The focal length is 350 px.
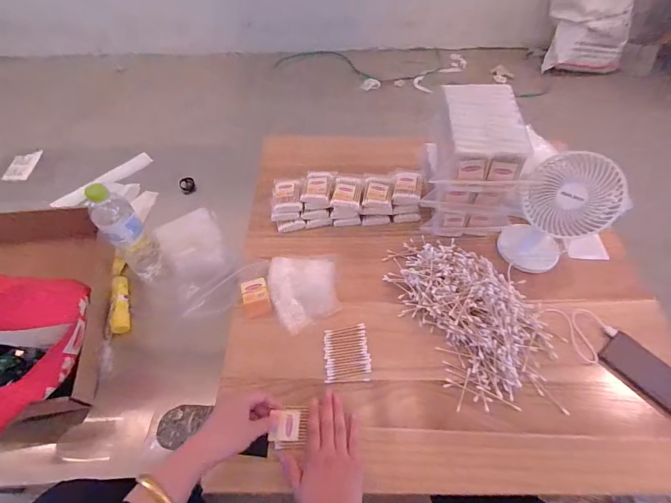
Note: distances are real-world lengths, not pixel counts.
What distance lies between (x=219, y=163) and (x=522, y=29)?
211.5 cm

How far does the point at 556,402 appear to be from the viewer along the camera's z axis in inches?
21.96

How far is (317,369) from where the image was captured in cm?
59.2

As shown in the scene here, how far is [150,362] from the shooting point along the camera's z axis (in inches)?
27.33

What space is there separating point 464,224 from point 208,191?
224.3 cm

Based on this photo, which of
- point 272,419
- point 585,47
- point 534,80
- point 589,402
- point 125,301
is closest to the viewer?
point 272,419

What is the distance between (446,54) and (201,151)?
1692 mm

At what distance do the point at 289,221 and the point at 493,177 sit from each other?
394 mm

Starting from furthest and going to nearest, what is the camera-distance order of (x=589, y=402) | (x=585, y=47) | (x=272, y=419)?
(x=585, y=47)
(x=589, y=402)
(x=272, y=419)

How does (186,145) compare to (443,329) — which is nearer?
(443,329)

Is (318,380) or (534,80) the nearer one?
(318,380)

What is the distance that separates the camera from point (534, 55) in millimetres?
2162

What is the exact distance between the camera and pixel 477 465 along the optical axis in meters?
0.515

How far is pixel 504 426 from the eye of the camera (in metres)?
0.528

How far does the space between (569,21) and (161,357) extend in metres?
2.565

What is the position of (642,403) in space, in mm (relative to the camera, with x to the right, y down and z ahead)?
(482, 239, 553)

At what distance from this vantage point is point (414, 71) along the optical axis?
214.0 cm

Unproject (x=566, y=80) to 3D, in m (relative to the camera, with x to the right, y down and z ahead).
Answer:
(1.435, -1.060, 2.191)

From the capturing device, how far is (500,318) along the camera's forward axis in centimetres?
57.9

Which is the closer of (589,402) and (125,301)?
(589,402)

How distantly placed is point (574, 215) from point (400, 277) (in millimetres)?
305

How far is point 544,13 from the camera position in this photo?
2.040 meters

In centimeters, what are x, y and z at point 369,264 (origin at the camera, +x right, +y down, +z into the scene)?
(6.7, 2.7, 69.9)
